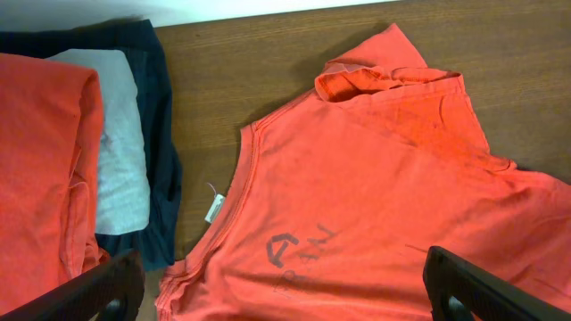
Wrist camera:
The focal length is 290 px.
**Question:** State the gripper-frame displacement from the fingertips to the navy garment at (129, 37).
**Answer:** 0.165 metres left, 0.057 metres up and 0.258 metres forward, gripper frame.

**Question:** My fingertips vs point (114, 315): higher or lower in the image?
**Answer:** In the image, the fingertips appear higher than point (114, 315).

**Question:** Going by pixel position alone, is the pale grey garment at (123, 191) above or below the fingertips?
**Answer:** In the image, the pale grey garment at (123, 191) is above the fingertips.

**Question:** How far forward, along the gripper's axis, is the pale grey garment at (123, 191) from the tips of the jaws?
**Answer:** Roughly 0.147 metres.

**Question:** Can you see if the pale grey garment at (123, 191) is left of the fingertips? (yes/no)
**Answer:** yes

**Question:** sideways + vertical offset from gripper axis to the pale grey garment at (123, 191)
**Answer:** The alignment correction needed for the pale grey garment at (123, 191) in the tool frame is 0.145 metres left and 0.065 metres down.

